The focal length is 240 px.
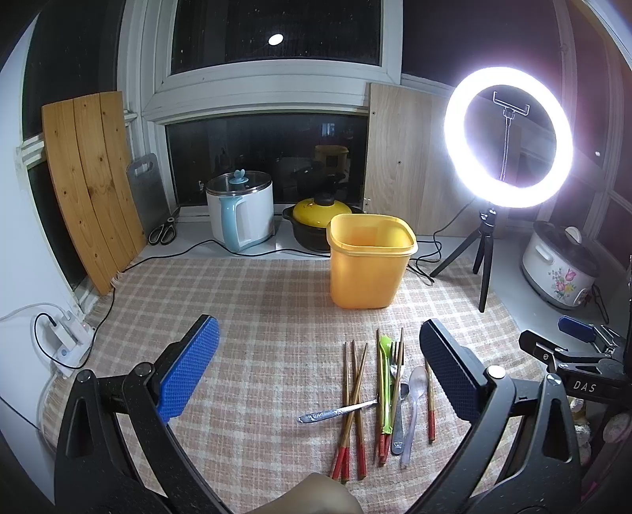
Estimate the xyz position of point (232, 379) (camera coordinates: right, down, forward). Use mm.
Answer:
(-122, 186, 300)

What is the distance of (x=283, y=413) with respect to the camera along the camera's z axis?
10.42 inches

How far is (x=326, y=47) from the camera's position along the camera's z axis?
464 millimetres

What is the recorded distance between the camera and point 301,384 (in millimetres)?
305

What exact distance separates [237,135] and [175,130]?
8.12 inches

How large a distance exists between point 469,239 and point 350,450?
0.434 m

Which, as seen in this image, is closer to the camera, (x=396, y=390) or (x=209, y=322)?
(x=209, y=322)

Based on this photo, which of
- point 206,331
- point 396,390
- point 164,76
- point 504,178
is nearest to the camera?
point 206,331

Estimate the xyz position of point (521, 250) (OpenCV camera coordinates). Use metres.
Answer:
(0.713, 0.002, 0.628)

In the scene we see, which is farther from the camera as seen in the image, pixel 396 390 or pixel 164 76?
pixel 164 76

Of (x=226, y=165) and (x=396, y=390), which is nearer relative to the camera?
(x=396, y=390)

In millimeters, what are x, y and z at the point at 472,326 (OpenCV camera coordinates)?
(301, 147, 386)

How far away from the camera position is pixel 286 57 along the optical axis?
475 millimetres

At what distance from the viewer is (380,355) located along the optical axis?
34.3 cm

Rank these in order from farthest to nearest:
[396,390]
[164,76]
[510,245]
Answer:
[510,245] → [164,76] → [396,390]

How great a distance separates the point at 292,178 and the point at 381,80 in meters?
0.383

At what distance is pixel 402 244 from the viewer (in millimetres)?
411

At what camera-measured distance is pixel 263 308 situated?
42.1cm

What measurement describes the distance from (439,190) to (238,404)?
680 millimetres

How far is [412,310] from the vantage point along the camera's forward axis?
1.403 feet

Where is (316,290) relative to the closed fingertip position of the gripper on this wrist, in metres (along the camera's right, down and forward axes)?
(-0.001, 0.042, 0.338)

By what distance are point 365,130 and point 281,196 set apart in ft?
1.062

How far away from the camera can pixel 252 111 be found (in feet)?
1.825

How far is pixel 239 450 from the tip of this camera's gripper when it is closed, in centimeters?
24.6

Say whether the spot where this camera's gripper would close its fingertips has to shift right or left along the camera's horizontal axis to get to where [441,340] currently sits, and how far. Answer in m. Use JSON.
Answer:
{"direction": "right", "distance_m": 0.051}

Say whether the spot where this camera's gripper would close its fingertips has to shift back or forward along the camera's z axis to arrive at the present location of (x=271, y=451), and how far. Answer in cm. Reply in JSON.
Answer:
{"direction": "forward", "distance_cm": 8.7}

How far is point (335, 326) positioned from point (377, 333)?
71 millimetres
